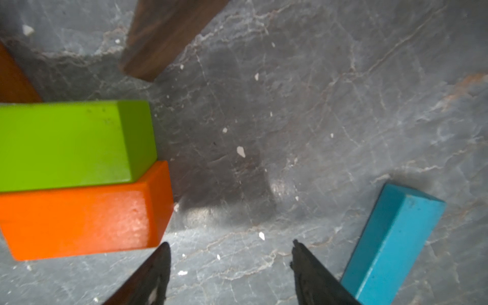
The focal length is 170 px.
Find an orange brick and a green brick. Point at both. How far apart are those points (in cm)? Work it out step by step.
Orange brick: at (58, 223), depth ≈ 6.9 cm
Green brick: at (70, 144), depth ≈ 6.2 cm
Difference across the image ≈ 3.2 cm
Depth difference = 6.9 - 6.2 = 0.7 cm
Distance = √(difference across the image² + depth difference²) = √(3.2² + 0.7²) = 3.3 cm
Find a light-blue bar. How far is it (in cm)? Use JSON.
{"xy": [407, 212], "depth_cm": 10.2}
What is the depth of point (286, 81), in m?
0.091
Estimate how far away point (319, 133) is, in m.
0.100
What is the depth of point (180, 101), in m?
0.089
